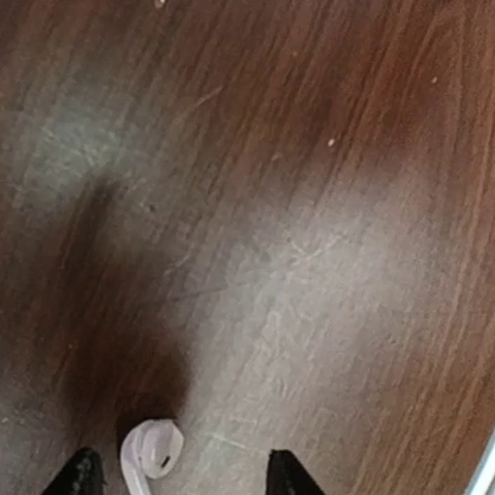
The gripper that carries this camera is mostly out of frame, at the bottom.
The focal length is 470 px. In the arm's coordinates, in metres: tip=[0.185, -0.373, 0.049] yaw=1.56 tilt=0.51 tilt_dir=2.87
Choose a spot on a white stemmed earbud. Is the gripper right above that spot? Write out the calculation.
White stemmed earbud: pixel (154, 445)
Where the gripper would land: (167, 425)
Offset right in the image ≈ -0.004 m
Offset up in the image ≈ -0.004 m
Image right, in the arm's axes = (cos(yaw), sin(yaw)) = (cos(1.56), sin(1.56)) = (0.011, 1.000)
Image up, in the arm's axes = (-sin(yaw), cos(yaw)) = (-1.000, 0.011)
Move = offset right * image right + offset up * image up = -0.004 * (0.011, 1.000) + (-0.004) * (-1.000, 0.011) = (0.004, -0.004) m
New position = tip + move = (0.185, -0.373) + (0.004, -0.004) = (0.189, -0.377) m
Distance to move = sqrt(0.004^2 + (-0.004)^2) = 0.006 m
Lined up (within 0.02 m)? 0.006 < 0.02, so yes
